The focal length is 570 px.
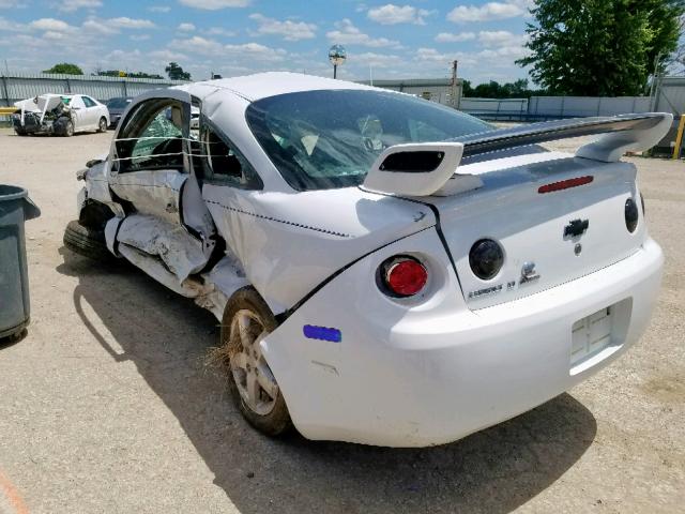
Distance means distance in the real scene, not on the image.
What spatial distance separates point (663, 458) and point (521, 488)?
28.4 inches

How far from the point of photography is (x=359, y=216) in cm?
207

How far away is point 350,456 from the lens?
2570 mm

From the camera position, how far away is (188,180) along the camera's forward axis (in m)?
3.36

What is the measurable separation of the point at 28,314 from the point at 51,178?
314 inches

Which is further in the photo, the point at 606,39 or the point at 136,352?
the point at 606,39

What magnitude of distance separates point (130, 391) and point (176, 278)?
0.78 meters

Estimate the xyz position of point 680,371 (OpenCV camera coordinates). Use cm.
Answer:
(198, 67, 334)

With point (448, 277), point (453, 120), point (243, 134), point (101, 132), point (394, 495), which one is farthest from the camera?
point (101, 132)

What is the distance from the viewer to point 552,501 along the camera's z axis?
2277 mm

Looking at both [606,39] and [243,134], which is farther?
[606,39]

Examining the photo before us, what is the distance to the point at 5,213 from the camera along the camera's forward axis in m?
3.40

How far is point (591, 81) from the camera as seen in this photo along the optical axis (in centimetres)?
3716

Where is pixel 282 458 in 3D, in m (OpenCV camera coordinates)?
(-0.27, 0.90, 2.54)

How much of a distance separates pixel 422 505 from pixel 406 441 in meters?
0.40

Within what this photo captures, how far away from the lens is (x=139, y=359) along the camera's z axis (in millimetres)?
3498

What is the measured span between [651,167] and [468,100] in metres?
30.6

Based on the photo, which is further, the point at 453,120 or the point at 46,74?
the point at 46,74

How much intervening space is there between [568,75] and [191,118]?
39680 mm

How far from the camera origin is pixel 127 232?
4.25 metres

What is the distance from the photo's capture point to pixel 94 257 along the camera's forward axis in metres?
5.08

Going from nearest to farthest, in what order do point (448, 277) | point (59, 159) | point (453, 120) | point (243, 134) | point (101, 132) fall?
point (448, 277) < point (243, 134) < point (453, 120) < point (59, 159) < point (101, 132)

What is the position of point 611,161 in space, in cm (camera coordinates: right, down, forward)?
(123, -44, 261)
